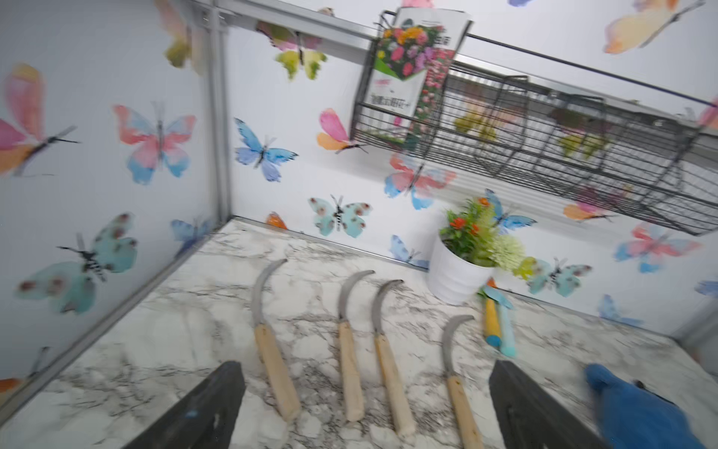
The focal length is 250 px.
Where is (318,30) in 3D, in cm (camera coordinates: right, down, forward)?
(-7.0, -29.4, 40.0)

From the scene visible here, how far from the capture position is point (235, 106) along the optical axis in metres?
0.507

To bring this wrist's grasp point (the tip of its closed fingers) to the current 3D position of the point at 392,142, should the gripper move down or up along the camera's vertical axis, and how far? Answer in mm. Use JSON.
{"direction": "up", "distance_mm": 166}

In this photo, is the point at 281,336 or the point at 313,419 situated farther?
the point at 281,336

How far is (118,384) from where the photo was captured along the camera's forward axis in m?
0.287

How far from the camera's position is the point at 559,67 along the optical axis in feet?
1.344

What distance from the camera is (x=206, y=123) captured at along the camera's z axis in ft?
1.657

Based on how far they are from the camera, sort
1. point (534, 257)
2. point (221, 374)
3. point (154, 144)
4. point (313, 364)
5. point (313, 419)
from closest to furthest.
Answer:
point (221, 374) < point (313, 419) < point (313, 364) < point (154, 144) < point (534, 257)

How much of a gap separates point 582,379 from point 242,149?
2.520 feet

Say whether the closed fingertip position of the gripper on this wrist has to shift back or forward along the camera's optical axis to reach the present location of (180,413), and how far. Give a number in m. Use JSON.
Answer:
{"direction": "back", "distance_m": 0.027}

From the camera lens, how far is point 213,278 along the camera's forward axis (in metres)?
0.432

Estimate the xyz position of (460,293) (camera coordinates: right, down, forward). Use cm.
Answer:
(18.9, 11.6, 48.4)

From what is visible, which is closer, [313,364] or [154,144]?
[313,364]

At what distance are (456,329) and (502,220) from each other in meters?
0.257

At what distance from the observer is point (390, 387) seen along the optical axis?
339mm

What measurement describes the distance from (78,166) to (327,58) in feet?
1.273

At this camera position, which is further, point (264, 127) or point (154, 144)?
point (264, 127)

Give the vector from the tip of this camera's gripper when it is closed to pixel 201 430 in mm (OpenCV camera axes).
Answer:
(-46, 3, -24)

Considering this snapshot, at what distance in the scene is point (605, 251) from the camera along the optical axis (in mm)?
562

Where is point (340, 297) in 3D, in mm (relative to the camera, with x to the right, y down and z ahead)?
(-39, 117, 460)

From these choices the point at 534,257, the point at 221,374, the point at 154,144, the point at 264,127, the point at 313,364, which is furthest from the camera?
the point at 534,257

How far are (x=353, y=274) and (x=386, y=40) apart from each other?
37.7 centimetres

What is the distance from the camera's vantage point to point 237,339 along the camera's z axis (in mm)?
358

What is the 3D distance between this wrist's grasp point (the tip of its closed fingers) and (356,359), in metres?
0.305

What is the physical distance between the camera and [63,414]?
258 millimetres

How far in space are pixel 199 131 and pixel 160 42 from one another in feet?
0.476

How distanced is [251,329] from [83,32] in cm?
40.1
